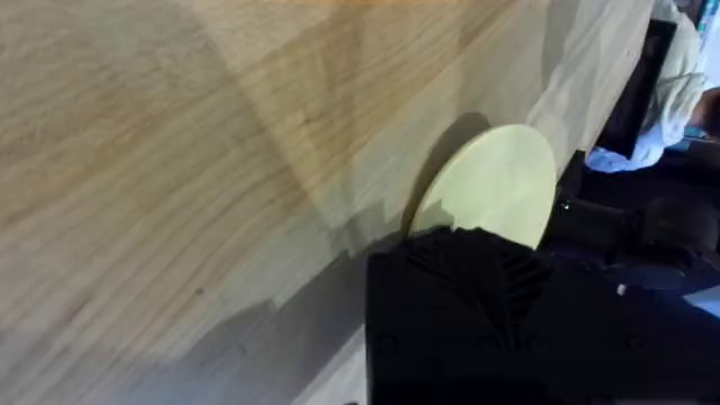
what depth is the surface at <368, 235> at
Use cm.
Approx. 16.8 centimeters.
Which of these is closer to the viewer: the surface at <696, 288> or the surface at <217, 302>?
The surface at <217, 302>.
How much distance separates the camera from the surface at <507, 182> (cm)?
Approx. 20.3 centimeters.
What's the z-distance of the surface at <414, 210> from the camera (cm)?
Approx. 18.6 centimeters.
